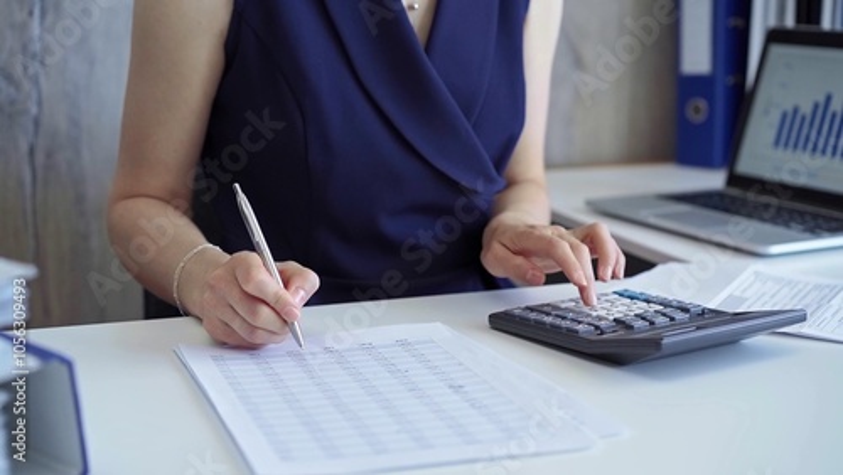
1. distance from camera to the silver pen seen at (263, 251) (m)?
1.168 m
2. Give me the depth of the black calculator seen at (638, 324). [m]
1.178 m
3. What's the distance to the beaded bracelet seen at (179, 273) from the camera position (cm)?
128.6 cm
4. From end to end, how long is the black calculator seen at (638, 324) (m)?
0.217 m
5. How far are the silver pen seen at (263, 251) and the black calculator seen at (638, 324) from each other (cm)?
25.8 cm
